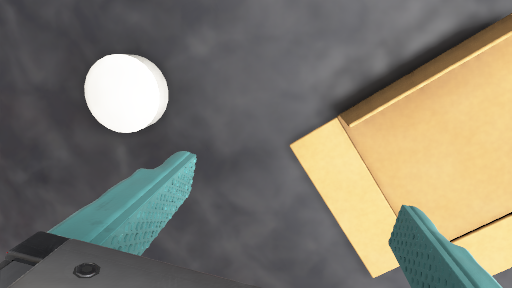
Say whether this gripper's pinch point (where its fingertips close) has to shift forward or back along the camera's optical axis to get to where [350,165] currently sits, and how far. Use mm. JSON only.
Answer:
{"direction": "forward", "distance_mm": 128}

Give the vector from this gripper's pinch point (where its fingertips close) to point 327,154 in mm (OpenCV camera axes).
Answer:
(46, -20, 127)

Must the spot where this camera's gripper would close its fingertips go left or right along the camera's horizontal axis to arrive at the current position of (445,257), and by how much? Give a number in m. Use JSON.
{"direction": "right", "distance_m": 0.052}

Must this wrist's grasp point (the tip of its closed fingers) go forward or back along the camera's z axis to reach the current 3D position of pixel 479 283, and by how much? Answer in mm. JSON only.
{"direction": "back", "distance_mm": 69}

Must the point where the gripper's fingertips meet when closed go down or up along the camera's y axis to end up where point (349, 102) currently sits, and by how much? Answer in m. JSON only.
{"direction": "up", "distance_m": 0.067}

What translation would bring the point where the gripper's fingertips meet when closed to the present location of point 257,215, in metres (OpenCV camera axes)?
(-0.018, 0.042, 0.156)

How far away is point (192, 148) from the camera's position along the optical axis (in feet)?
1.078

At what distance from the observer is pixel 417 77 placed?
26.1cm

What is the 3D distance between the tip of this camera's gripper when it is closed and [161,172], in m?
0.073

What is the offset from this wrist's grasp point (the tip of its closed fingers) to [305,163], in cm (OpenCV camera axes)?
(2.6, -1.1, 13.2)

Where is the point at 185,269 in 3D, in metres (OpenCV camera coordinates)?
(-0.015, 0.027, 0.072)

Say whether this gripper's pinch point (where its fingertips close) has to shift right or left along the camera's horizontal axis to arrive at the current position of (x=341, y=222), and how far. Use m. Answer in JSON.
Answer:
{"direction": "right", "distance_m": 0.063}

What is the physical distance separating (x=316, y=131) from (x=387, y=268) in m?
0.155

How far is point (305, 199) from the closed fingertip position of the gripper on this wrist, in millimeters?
151

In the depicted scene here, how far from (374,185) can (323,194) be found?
0.155 feet

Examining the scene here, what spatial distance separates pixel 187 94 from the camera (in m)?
0.316

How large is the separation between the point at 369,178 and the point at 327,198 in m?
0.043

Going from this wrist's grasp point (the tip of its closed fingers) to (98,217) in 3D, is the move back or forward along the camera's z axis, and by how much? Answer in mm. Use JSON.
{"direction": "back", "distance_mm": 80}

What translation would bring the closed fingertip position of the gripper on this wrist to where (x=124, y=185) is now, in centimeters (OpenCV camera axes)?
(-6.9, -1.4, -5.6)

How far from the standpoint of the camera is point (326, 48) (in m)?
0.294
